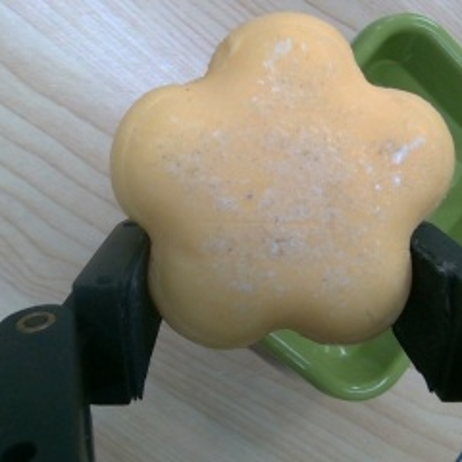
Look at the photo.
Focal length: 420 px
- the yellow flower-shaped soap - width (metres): 0.060
